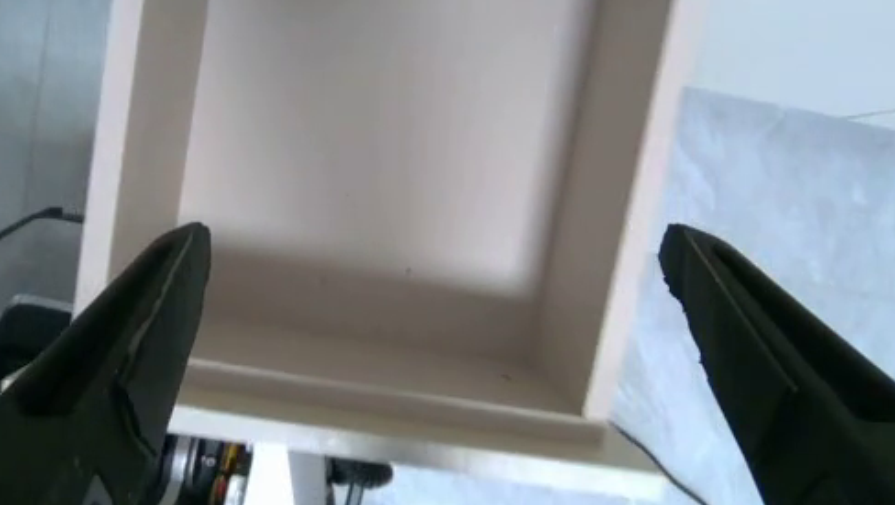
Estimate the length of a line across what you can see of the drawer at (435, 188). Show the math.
Physical size ≈ 34.9 cm
Edge pixels: (95, 156), (655, 209)
Size in the image = sqrt((655 - 95)^2 + (209 - 156)^2) = 563 px
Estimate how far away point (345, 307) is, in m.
0.529
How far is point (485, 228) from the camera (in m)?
0.535
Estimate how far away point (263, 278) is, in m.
0.521
